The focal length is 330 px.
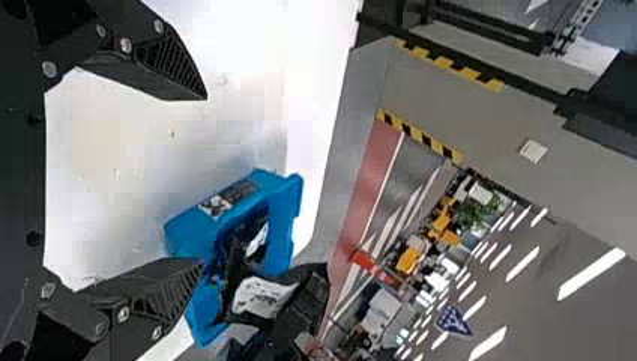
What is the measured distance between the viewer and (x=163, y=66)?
0.471 feet

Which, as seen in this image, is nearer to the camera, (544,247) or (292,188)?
(292,188)

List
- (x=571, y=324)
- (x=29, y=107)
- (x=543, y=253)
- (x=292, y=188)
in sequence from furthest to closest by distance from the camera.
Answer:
(x=543, y=253), (x=571, y=324), (x=292, y=188), (x=29, y=107)

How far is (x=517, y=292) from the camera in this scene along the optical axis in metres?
5.419

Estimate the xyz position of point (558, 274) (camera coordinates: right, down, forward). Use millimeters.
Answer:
(3475, 1385, 4678)

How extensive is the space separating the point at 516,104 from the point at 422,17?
986 mm

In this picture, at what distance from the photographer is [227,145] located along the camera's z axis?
0.466 metres

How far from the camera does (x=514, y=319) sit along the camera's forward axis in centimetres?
494.6

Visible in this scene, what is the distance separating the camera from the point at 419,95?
2.450 meters

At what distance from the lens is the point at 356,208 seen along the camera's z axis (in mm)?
3873

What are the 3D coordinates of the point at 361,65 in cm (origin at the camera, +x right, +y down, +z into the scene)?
(28.6, -76.9, 219.2)

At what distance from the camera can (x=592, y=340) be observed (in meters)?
3.239

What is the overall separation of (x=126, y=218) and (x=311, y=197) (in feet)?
1.505

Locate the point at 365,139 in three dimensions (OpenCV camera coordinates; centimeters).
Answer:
(42.1, -36.1, 292.5)

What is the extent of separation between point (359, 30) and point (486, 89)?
0.927m

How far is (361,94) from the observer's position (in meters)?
2.420

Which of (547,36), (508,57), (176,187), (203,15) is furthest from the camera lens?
(508,57)

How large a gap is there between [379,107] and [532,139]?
1147 millimetres

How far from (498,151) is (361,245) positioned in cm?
318.9

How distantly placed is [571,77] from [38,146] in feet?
9.345

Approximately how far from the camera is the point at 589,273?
3.985m

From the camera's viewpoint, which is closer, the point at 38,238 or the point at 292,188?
the point at 38,238

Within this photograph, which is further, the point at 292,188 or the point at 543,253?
the point at 543,253
